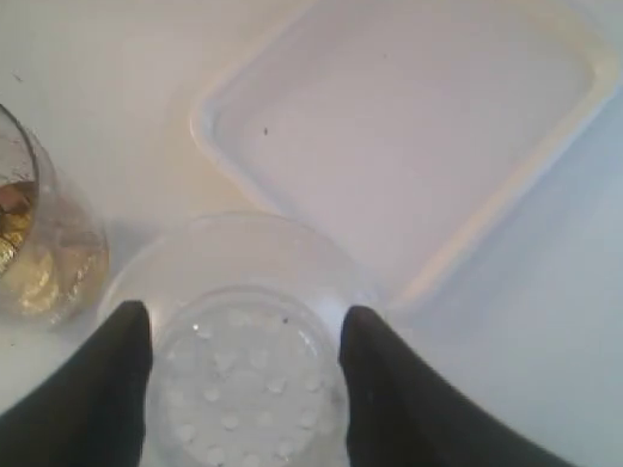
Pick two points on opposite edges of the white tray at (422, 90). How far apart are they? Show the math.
True span ≈ 17.7 cm
Edge pixels: (306, 5), (516, 200)
Span in the image = √((516 - 306)² + (200 - 5)²) = 287 px
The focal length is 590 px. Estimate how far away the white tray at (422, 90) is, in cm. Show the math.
Distance from the camera = focal length · true span / span in the image = 590 · 17.7 / 287 = 36.4 cm
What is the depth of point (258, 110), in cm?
36.7
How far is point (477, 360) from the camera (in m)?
0.328
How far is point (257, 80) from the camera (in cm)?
37.2
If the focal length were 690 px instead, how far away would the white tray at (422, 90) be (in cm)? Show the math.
Distance from the camera = focal length · true span / span in the image = 690 · 17.7 / 287 = 42.6 cm
